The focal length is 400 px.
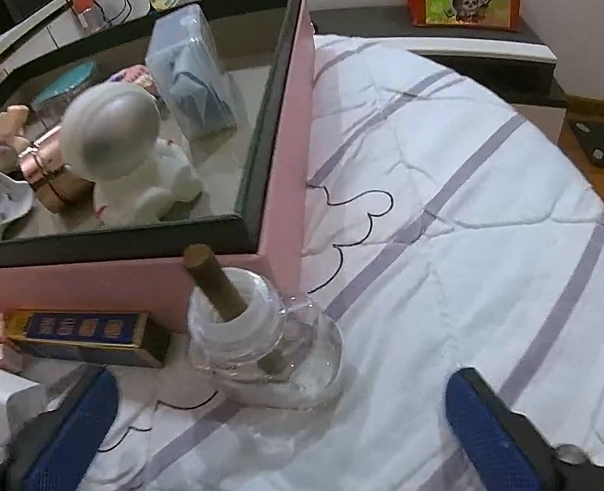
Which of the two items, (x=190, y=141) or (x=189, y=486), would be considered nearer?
(x=189, y=486)

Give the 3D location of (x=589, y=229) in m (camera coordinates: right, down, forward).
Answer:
(0.128, -0.008, 0.145)

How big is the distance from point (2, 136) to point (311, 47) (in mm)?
221

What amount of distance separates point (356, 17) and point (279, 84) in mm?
1133

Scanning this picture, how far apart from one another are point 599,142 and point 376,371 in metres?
1.536

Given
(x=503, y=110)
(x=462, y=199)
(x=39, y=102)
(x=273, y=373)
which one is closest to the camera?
(x=273, y=373)

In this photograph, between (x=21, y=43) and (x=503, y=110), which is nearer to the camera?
(x=503, y=110)

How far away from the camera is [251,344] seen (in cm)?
9.3

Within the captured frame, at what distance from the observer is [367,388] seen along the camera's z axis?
0.404ft

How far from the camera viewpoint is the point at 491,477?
3.09 inches

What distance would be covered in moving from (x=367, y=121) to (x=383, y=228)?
77 millimetres

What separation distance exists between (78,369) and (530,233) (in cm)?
19.9

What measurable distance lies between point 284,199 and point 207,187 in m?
0.069

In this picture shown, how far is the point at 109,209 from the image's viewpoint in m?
0.165

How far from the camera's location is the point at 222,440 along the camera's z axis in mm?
120

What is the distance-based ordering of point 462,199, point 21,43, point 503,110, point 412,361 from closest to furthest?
point 412,361 < point 462,199 < point 503,110 < point 21,43

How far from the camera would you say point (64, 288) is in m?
0.129

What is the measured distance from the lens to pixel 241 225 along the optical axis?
0.102 m

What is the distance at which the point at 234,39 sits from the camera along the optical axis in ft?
0.898

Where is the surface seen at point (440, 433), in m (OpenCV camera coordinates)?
(0.044, 0.058, 0.109)

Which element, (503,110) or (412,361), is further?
(503,110)

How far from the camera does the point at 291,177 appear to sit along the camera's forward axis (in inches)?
6.01

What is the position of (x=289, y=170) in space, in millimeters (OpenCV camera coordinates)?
(-5, -29, 151)
